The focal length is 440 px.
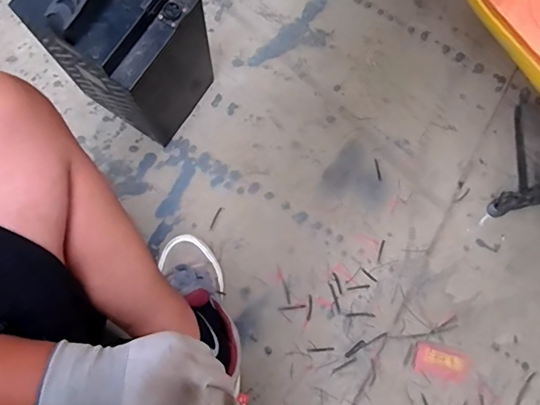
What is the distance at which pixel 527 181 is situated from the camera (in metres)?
0.763

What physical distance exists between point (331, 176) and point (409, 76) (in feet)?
0.782

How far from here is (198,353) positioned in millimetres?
353

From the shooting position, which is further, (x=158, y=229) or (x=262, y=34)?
(x=262, y=34)

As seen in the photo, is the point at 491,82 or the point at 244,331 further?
the point at 491,82

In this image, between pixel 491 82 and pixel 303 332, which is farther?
pixel 491 82

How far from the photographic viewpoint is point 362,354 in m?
0.729

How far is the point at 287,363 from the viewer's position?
2.346ft

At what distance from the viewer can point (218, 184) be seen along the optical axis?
0.761 metres

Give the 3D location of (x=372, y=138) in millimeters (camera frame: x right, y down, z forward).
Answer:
(176, -112, 790)

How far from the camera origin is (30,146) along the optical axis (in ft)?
1.283

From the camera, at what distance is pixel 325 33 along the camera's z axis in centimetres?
81.8

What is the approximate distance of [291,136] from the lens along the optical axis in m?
0.800

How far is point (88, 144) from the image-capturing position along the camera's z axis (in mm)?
762

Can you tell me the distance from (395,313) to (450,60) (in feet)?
1.516

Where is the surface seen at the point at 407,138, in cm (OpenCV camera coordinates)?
(23.9, -11.2, 79.8)

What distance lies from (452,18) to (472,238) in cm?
40.1

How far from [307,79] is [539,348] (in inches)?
23.17

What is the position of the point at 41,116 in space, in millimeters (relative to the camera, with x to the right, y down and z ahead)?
(-220, -82, 410)

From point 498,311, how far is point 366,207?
0.883 feet

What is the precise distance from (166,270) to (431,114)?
1.755 ft
